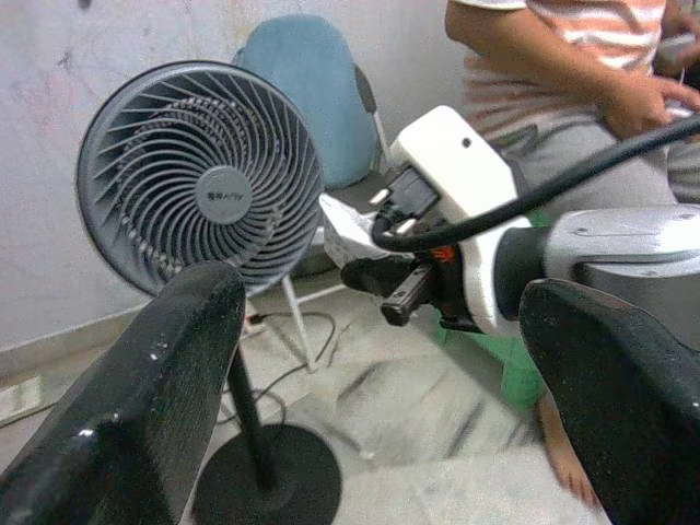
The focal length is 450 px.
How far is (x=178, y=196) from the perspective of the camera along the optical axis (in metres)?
0.450

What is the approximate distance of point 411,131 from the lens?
0.617 feet

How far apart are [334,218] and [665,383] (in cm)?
17.4

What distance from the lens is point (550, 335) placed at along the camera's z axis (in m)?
0.092

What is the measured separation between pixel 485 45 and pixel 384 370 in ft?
2.461

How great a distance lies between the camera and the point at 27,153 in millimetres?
980

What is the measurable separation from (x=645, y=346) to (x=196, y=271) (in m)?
0.079

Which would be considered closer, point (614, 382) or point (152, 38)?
point (614, 382)

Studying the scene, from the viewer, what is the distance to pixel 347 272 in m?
0.265

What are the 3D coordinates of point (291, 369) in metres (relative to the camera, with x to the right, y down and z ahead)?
(-0.152, 0.267, 1.124)

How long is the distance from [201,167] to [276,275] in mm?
147

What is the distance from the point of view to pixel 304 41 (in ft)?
3.635

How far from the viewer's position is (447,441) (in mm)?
944

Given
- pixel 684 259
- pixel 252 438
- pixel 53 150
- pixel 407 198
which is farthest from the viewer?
pixel 53 150

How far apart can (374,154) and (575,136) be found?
24.39 inches

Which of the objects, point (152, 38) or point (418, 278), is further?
point (152, 38)

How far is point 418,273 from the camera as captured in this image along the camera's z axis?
8.91 inches

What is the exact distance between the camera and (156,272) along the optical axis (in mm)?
461

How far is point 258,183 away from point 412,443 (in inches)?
27.09

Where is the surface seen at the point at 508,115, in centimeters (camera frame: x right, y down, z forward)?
(28.0, -26.6, 79.5)

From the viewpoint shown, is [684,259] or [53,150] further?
[53,150]

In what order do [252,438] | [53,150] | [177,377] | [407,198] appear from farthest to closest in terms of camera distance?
[53,150]
[252,438]
[407,198]
[177,377]

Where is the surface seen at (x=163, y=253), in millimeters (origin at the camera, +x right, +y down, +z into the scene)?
(-197, -11, 465)
